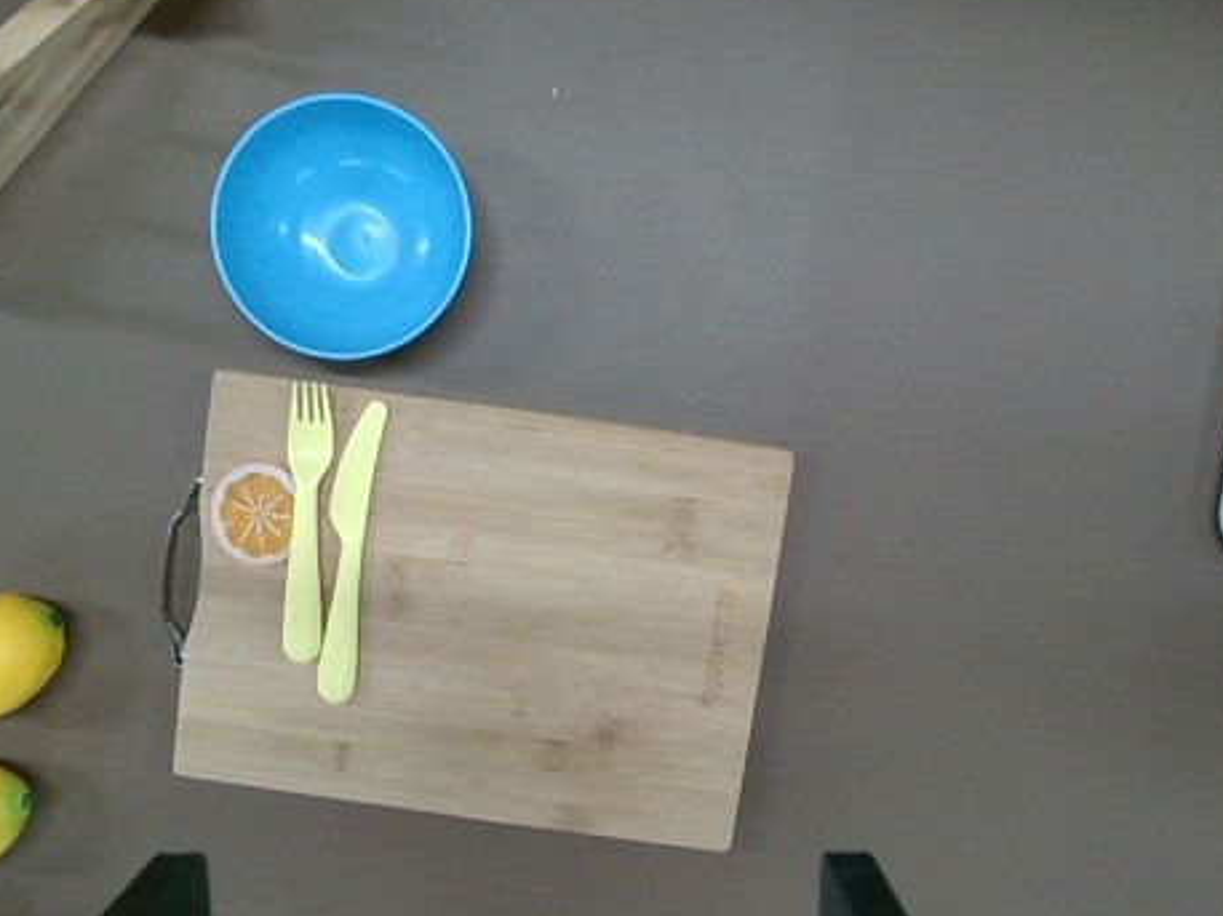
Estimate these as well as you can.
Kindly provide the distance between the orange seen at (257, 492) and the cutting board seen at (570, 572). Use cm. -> 18
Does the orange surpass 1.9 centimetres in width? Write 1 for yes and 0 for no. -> 1
